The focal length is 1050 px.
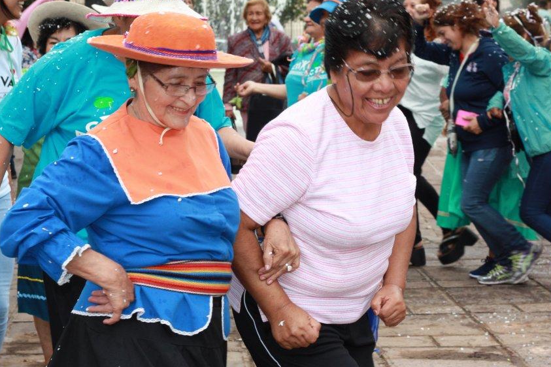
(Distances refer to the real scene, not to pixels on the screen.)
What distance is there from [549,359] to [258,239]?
8.74 feet

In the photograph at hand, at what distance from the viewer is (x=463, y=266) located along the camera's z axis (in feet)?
24.6

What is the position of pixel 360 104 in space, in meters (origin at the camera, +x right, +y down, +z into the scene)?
(0.25, -0.23, 3.05)

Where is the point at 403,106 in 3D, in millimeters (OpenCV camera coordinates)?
(897, -538, 7338)

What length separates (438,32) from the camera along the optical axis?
22.7ft

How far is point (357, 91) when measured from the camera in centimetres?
303

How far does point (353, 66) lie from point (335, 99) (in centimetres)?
15

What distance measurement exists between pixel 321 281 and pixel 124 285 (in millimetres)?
641

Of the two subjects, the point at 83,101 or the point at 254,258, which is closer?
the point at 254,258

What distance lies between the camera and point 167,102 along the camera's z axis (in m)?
2.86

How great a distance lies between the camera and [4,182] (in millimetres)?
4513

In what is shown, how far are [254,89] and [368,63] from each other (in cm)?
368

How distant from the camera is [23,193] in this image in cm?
268

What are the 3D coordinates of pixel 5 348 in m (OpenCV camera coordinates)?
(-1.41, 0.86, 5.52)

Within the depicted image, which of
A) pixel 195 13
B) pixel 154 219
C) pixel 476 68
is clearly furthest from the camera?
pixel 476 68

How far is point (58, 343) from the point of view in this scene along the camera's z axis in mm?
2821

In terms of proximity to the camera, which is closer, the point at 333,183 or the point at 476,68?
the point at 333,183

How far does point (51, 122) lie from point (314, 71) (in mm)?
3333

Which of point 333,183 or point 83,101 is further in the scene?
point 83,101

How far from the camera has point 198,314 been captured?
9.30 ft

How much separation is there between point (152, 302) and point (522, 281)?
4.56 metres

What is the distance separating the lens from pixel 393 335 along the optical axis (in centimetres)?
574

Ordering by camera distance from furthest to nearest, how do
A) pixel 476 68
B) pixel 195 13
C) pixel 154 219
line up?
pixel 476 68 > pixel 195 13 > pixel 154 219
